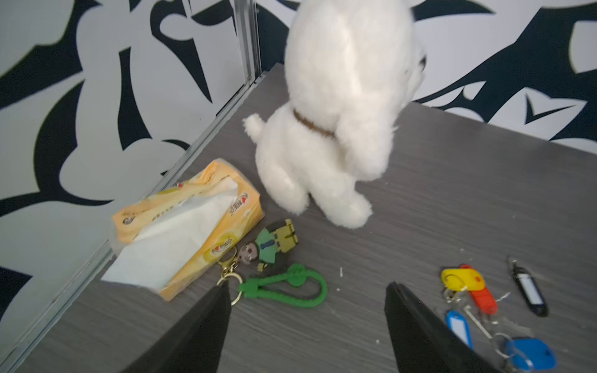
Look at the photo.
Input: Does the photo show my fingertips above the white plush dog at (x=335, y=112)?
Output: no
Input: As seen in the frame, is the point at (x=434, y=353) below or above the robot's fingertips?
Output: below
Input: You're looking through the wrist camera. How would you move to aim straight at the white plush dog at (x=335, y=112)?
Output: right 2.5 cm / up 5.9 cm
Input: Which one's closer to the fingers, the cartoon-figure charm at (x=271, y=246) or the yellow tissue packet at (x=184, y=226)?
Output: the cartoon-figure charm
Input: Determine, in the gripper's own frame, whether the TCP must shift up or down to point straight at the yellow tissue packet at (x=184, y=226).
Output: down
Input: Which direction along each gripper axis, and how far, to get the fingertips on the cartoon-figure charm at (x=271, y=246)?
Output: left 3.4 cm / down 7.9 cm / forward 11.4 cm
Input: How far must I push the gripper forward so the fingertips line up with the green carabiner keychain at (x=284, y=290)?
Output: 8.9 cm
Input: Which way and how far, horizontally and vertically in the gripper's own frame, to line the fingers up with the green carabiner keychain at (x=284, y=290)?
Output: left 2.0 cm / down 11.4 cm
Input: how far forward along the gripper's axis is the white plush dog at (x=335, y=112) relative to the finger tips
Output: 10.3 cm
